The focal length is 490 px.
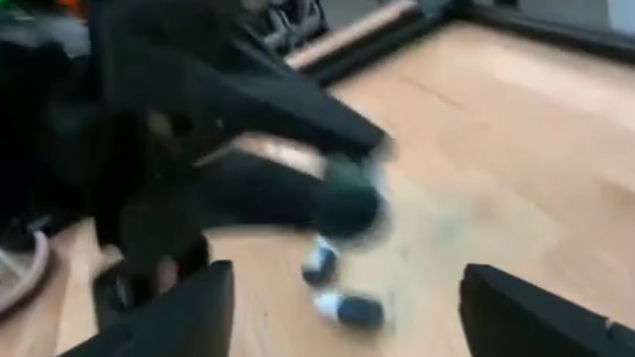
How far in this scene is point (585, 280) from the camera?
274mm

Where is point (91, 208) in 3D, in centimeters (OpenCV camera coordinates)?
(-7.3, 1.0, 15.6)

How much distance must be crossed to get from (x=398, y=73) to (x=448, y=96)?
0.097 meters

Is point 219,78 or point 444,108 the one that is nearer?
point 219,78

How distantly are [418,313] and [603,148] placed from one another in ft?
0.596

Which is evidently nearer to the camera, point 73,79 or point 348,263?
point 73,79

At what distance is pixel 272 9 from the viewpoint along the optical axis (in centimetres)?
206.8

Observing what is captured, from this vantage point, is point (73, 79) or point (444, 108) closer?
point (73, 79)

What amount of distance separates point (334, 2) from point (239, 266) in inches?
123.73

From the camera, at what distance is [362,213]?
0.116 metres

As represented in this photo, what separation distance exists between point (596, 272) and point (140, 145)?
0.818 ft

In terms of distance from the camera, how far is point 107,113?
14.7cm

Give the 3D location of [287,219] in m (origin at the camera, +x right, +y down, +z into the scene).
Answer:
(-0.008, 0.012, 0.138)

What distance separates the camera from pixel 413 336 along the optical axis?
285 mm

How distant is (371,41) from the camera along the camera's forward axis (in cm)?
63.3

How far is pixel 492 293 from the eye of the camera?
9.1cm

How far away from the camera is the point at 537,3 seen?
2423 millimetres

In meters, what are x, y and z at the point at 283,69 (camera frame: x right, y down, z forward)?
(-0.010, -0.031, 0.144)

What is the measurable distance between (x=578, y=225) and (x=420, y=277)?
10.0cm

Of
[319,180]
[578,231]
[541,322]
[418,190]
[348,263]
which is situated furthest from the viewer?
[418,190]

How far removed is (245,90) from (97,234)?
75 millimetres

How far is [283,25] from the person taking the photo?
208.1 cm

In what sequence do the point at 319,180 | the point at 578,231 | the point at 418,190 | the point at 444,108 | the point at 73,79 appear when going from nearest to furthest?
the point at 319,180, the point at 73,79, the point at 578,231, the point at 418,190, the point at 444,108
